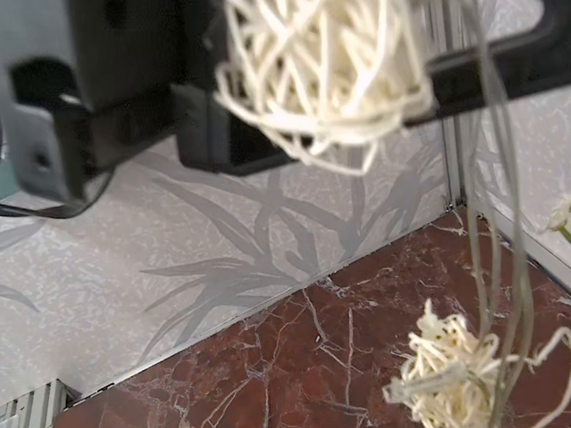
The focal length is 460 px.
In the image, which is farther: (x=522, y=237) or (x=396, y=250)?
(x=396, y=250)

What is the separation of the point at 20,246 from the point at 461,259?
0.607m

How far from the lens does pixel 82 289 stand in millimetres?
673

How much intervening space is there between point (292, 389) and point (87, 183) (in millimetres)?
543

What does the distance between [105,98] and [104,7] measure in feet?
0.044

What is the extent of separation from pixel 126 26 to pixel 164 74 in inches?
0.50

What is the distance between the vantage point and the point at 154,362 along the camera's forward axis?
0.690 meters

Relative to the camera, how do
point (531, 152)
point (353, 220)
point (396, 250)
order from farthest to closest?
point (353, 220) → point (396, 250) → point (531, 152)

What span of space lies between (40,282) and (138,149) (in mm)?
651

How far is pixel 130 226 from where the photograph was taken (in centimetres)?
64.9

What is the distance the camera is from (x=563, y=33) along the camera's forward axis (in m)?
0.085

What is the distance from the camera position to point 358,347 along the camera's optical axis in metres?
0.595

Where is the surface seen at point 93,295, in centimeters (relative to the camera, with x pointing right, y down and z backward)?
(-29.1, 11.6, -68.1)

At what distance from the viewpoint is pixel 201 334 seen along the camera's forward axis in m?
0.776

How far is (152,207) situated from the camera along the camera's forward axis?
64.5 centimetres

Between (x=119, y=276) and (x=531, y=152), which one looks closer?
(x=531, y=152)

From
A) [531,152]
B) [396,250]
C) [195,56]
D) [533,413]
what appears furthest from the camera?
[396,250]

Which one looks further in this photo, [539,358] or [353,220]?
[353,220]

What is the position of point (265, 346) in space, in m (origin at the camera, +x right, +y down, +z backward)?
(-0.030, 0.177, -0.645)

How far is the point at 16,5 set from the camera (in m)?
0.070

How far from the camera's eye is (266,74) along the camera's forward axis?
82mm

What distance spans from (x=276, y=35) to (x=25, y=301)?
0.703 meters

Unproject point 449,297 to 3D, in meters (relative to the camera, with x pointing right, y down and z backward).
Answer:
(0.215, 0.105, -0.605)
